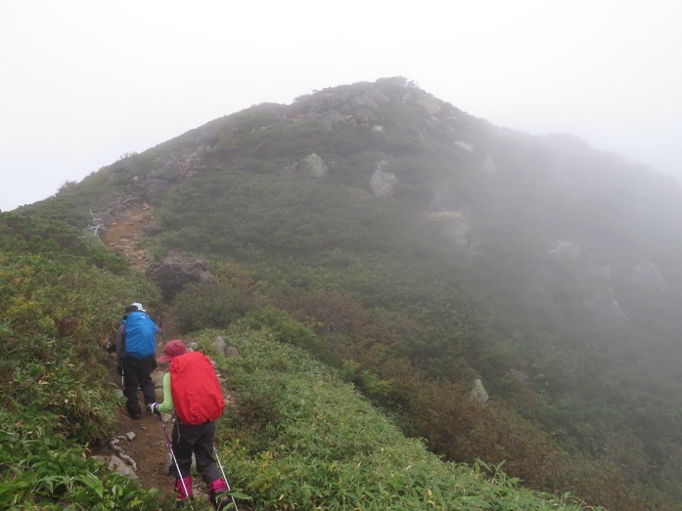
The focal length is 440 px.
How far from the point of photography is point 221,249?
1863 cm

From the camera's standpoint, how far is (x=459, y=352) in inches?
542

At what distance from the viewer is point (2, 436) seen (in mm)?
4109

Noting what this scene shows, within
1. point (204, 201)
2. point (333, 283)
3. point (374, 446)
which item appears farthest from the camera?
point (204, 201)

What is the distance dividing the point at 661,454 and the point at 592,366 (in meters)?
4.25

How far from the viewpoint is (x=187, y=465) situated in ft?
16.2

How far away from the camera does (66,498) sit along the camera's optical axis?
3.65 m

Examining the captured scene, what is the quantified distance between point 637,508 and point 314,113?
3266 centimetres

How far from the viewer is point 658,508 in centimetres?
919

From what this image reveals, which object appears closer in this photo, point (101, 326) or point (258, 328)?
point (101, 326)

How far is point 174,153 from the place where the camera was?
28.3m

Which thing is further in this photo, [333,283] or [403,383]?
[333,283]

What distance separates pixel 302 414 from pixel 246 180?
19.8m

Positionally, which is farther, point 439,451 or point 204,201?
point 204,201

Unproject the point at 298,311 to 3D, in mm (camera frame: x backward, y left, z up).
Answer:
(-13718, 1306, -1742)

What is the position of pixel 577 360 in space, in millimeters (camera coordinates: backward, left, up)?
(-16564, -9033, -3995)

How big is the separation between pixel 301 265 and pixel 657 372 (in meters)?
14.7

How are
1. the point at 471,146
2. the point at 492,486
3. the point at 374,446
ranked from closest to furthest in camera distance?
the point at 492,486
the point at 374,446
the point at 471,146

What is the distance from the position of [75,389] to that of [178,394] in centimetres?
194

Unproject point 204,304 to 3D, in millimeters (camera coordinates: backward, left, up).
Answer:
(-12363, 3826, -1373)

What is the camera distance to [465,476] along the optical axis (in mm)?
5148

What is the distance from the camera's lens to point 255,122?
3291 centimetres

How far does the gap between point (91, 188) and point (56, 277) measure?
16.7m
